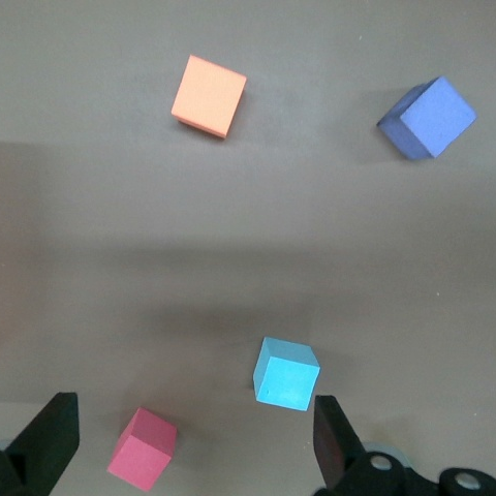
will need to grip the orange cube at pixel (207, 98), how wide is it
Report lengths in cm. 5.9
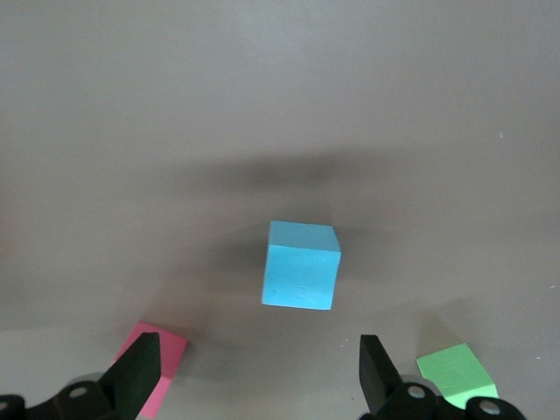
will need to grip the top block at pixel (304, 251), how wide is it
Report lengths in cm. 6.0
